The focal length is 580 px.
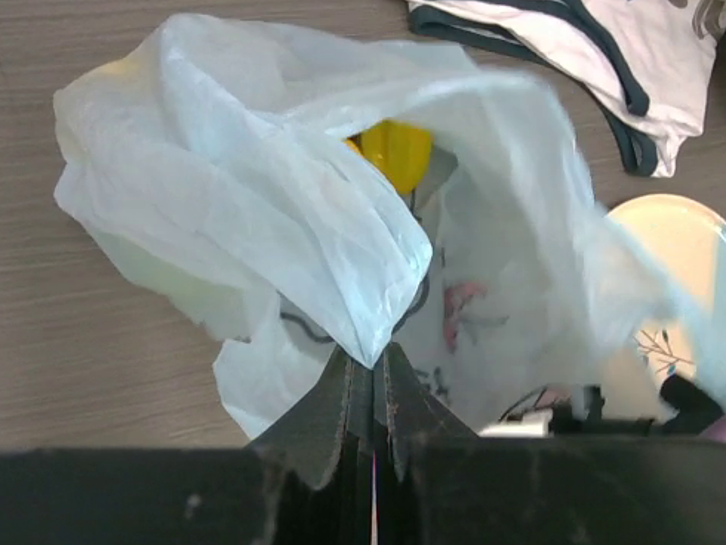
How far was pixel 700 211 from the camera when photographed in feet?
1.752

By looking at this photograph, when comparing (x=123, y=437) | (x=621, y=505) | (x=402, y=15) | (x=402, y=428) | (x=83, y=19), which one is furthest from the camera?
(x=402, y=15)

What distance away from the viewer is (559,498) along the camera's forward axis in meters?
0.032

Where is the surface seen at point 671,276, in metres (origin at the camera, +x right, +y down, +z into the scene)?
(0.283, 0.003, 0.520)

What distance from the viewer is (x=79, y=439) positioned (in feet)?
1.357

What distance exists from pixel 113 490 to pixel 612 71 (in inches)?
23.71

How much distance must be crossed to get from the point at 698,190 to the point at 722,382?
18.5 cm

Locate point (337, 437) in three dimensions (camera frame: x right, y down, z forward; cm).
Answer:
(-0.4, 2.4, 8.3)

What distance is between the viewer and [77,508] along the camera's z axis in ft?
0.107

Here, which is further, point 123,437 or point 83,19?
point 83,19

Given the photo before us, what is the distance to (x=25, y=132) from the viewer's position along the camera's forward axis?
1.457 ft

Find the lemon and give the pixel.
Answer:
(394, 153)

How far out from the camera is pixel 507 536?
0.101 ft

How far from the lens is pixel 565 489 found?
1.27 inches

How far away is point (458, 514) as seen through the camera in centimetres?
3.2

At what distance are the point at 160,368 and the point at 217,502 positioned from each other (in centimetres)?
42.7

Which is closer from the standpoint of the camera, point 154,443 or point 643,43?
point 154,443

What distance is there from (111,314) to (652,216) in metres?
0.468
